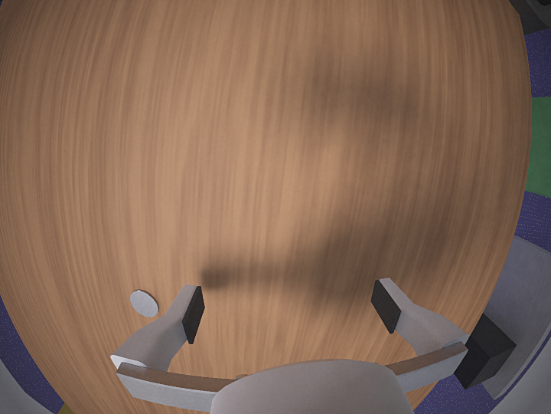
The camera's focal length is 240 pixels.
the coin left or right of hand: left
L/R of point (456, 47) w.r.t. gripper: right
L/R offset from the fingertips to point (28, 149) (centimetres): 17.8 to the left
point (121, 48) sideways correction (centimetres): 8.9 to the left
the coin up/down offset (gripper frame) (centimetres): 1.8 down
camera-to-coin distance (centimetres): 12.1
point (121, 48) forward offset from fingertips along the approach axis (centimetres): 1.8
